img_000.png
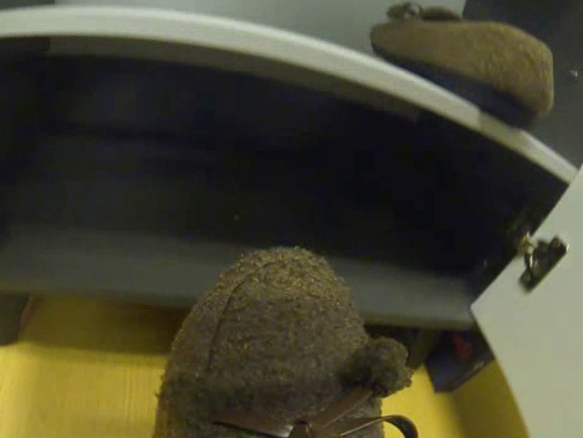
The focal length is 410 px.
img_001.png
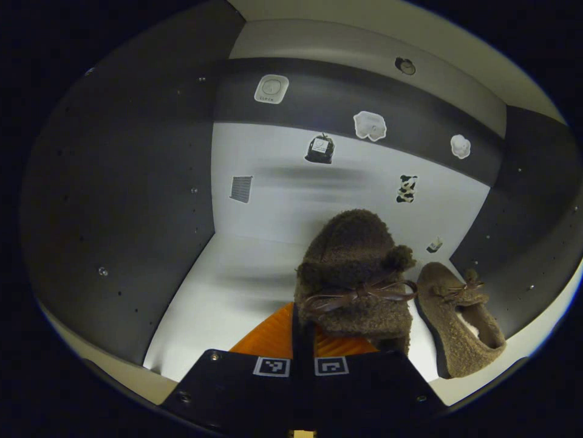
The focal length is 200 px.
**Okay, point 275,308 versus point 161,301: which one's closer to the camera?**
Point 161,301 sits closer.

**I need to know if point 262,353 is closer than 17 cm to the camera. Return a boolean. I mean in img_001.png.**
True

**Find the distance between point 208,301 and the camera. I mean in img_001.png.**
About 20.7 cm.

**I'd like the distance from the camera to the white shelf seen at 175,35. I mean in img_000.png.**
The camera is 17.7 cm from the white shelf seen at 175,35.

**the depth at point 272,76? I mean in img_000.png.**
Its depth is about 49.4 cm.

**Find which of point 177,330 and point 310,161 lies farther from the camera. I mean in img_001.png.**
That would be point 310,161.

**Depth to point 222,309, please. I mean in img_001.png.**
Close to 20.3 cm.

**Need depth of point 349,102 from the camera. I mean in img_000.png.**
Estimated at 53.2 cm.

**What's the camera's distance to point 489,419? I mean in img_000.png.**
Its depth is about 48.2 cm.

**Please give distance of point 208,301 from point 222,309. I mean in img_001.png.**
That's roughly 2.2 cm.

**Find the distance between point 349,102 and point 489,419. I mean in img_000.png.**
It's about 54.5 cm.

